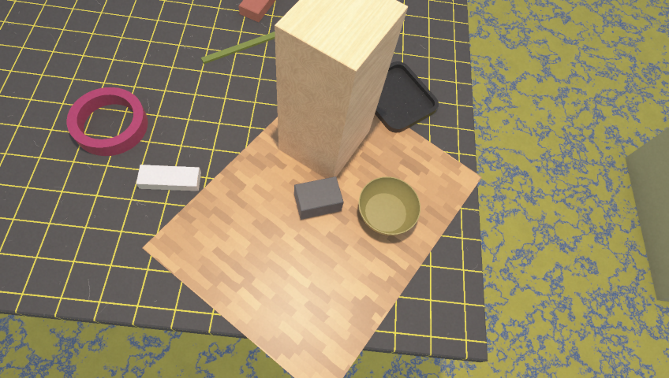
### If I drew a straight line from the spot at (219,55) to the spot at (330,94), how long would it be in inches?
13in.

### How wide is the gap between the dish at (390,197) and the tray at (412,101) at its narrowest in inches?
4in.

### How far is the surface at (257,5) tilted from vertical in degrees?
89°.

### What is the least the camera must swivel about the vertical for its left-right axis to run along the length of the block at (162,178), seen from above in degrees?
0°.

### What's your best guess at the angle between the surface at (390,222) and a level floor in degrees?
0°.

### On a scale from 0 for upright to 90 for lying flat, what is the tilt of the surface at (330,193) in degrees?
90°.

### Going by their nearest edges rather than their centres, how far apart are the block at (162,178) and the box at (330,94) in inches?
5in.

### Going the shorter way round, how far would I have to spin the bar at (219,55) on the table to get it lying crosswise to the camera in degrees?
30°.

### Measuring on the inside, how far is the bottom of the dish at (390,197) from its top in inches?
1in.

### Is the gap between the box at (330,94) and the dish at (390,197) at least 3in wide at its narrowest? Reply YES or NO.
NO.

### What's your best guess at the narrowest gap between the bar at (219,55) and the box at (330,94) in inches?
6in.

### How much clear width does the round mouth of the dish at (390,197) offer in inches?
3in.

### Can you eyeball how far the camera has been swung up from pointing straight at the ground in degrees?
25°.

